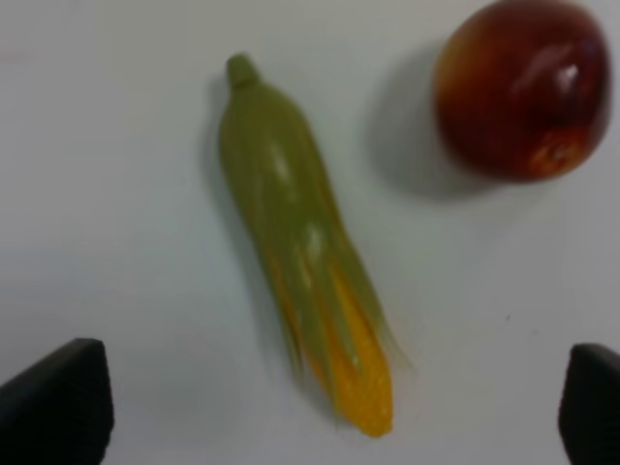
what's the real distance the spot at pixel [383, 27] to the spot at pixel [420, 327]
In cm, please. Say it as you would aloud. Sixteen centimetres.
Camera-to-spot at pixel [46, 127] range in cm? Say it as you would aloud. Thirty centimetres.
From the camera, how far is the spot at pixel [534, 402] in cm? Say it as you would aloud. Thirty-two centimetres.
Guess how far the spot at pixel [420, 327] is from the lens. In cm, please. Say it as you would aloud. Thirty-two centimetres.
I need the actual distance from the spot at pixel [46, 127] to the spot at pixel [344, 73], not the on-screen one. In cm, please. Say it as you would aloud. Fifteen centimetres.
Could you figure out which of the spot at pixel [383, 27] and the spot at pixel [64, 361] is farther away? The spot at pixel [383, 27].
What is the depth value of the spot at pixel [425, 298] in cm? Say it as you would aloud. Thirty-two centimetres.
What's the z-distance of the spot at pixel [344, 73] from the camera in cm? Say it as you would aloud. Thirty centimetres.
